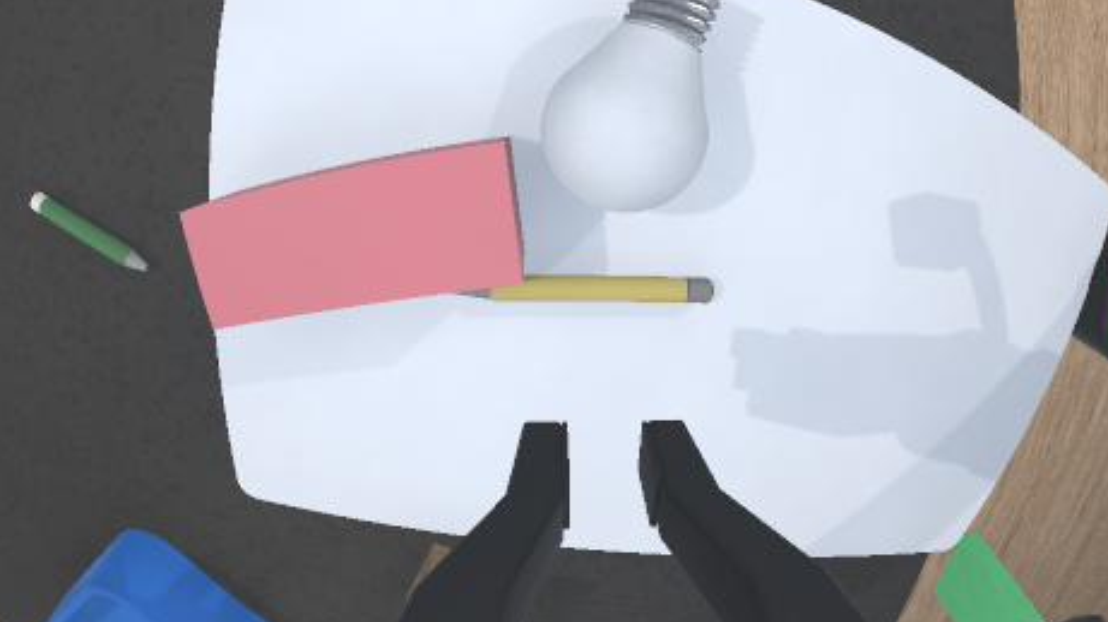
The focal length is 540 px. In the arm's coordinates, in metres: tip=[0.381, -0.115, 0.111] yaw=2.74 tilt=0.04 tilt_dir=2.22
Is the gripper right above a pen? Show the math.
Pen: at (599, 289)
Spot straight below the gripper: (572, 296)
Offset right in the image ≈ 0.010 m
Offset up in the image ≈ 0.003 m
Image right, in the arm's axes = (cos(yaw), sin(yaw)) = (cos(2.74), sin(2.74)) = (-0.920, 0.391)
Image up, in the arm's axes = (-sin(yaw), cos(yaw)) = (-0.391, -0.920)
Move = offset right · image right + offset up · image up = 0.010 · (-0.920, 0.391) + 0.003 · (-0.391, -0.920) = (-0.010, 0.001) m
Goal = tip + move = (0.381, -0.115) + (-0.010, 0.001) = (0.371, -0.114) m
Length of the move = √((-0.010)² + 0.001²) = 0.010 m
Lined up (within 0.02 m)? 0.010 < 0.02, so yes
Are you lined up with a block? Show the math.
Block: at (361, 234)
Spot straight below the gripper: (572, 296)
Offset right in the image ≈ -0.063 m
Offset up in the image ≈ 0.032 m
Image right, in the arm's axes = (cos(yaw), sin(yaw)) = (cos(2.74), sin(2.74)) = (-0.920, 0.391)
Image up, in the arm's axes = (-sin(yaw), cos(yaw)) = (-0.391, -0.920)
Move = offset right · image right + offset up · image up = -0.063 · (-0.920, 0.391) + 0.032 · (-0.391, -0.920) = (0.045, -0.054) m
Goal = tip + move = (0.381, -0.115) + (0.045, -0.054) = (0.426, -0.169) m
Length of the move = √(0.045² + (-0.054)²) = 0.070 m
Lined up (within 0.02 m)? 0.070 ≥ 0.02, so no
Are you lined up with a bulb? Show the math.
Bulb: at (638, 94)
Spot straight below the gripper: (572, 296)
Offset right in the image ≈ 0.014 m
Offset up in the image ≈ 0.069 m
Image right, in the arm's axes = (cos(yaw), sin(yaw)) = (cos(2.74), sin(2.74)) = (-0.920, 0.391)
Image up, in the arm's axes = (-sin(yaw), cos(yaw)) = (-0.391, -0.920)
Move = offset right · image right + offset up · image up = 0.014 · (-0.920, 0.391) + 0.069 · (-0.391, -0.920) = (-0.040, -0.058) m
Goal = tip + move = (0.381, -0.115) + (-0.040, -0.058) = (0.341, -0.173) m
Length of the move = √((-0.040)² + (-0.058)²) = 0.070 m
Lined up (within 0.02 m)? 0.070 ≥ 0.02, so no
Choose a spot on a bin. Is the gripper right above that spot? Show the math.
Bin: at (181, 618)
Spot straight below the gripper: (572, 296)
Offset right in the image ≈ -0.229 m
Offset up in the image ≈ -0.175 m
Image right, in the arm's axes = (cos(yaw), sin(yaw)) = (cos(2.74), sin(2.74)) = (-0.920, 0.391)
Image up, in the arm's axes = (-sin(yaw), cos(yaw)) = (-0.391, -0.920)
Move = offset right · image right + offset up · image up = -0.229 · (-0.920, 0.391) + (-0.175) · (-0.391, -0.920) = (0.279, 0.071) m
Goal = tip + move = (0.381, -0.115) + (0.279, 0.071) = (0.660, -0.044) m
Length of the move = √(0.279² + 0.071²) = 0.288 m
Lined up (within 0.02 m)? 0.288 ≥ 0.02, so no
